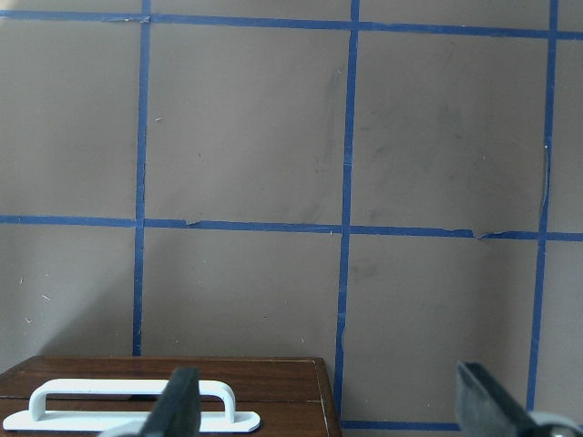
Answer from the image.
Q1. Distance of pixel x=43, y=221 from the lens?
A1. 0.492 m.

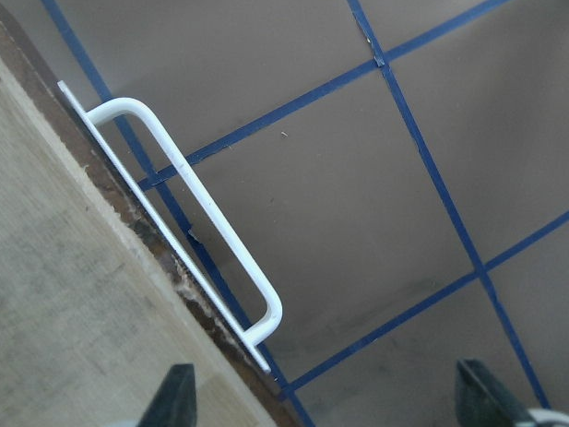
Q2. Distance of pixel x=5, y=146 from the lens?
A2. 0.253 m.

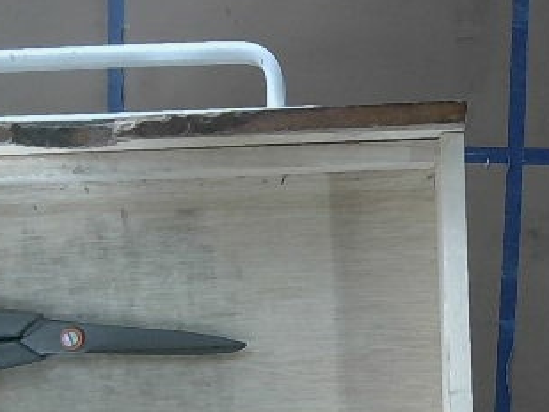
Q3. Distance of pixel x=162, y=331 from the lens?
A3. 0.390 m.

